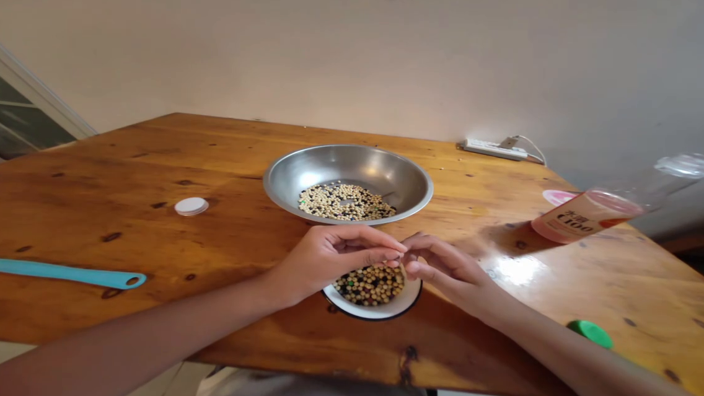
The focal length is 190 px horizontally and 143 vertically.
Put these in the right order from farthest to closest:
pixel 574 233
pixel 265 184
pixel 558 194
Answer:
1. pixel 558 194
2. pixel 574 233
3. pixel 265 184

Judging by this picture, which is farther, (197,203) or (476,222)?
(476,222)

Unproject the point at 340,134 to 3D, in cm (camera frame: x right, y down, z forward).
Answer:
(-3.8, -26.6, 60.2)

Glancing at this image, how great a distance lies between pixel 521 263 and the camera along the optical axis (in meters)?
0.287

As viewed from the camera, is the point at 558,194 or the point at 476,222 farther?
the point at 558,194

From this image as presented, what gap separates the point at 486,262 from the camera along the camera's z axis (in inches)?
11.11

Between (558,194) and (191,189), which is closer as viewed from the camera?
(191,189)

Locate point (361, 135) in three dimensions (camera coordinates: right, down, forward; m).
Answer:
(0.031, -0.265, 0.608)

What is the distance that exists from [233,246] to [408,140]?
59.0 centimetres

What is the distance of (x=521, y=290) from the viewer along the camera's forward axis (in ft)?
0.838

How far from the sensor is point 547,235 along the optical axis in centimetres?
33.0

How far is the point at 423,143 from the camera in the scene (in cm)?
60.8

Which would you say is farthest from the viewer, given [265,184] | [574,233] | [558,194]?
[558,194]

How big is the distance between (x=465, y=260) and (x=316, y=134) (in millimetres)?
571

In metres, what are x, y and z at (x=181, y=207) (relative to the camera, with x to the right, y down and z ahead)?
(-0.260, 0.018, 0.296)

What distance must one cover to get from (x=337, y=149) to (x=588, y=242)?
47.9 centimetres

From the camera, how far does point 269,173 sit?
11.02 inches

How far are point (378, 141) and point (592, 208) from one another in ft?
1.547

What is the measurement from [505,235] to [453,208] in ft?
0.315

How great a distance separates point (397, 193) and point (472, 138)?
0.458 m

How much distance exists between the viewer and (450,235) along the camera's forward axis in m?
0.314

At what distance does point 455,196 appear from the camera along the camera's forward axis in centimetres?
39.9

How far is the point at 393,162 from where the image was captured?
33.0 centimetres
